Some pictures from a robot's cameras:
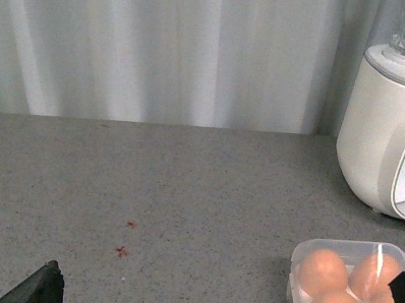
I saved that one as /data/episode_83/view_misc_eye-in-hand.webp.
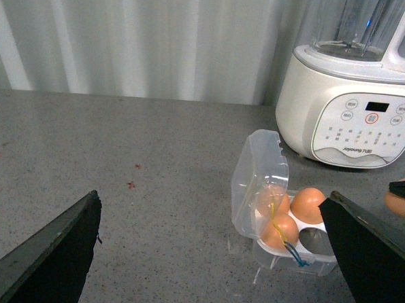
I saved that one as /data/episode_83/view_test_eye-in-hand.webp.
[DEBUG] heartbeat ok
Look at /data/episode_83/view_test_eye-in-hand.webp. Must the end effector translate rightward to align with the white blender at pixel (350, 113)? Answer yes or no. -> Yes.
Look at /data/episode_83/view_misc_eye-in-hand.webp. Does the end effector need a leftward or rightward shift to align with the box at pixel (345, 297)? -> Right.
